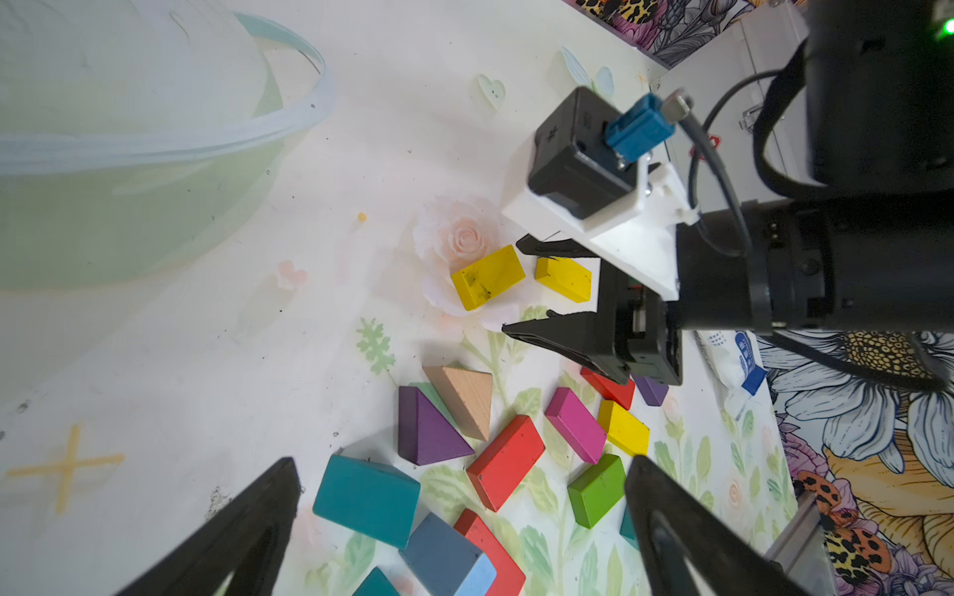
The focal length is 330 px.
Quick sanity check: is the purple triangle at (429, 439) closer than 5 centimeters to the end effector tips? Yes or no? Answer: No
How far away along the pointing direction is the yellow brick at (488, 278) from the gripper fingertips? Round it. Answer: 18 centimeters
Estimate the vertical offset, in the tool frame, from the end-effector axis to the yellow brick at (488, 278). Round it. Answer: Down by 3 centimeters
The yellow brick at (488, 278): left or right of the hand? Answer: Right
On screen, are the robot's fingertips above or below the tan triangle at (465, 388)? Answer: Below
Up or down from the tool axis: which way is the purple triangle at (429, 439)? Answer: Down
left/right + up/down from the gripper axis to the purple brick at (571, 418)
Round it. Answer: Right by 9 centimeters and down by 13 centimeters
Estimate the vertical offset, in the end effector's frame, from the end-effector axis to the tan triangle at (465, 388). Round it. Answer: Down by 7 centimeters
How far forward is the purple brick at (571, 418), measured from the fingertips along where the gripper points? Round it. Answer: 15 centimeters
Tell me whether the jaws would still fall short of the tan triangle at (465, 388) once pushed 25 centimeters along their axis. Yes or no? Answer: No
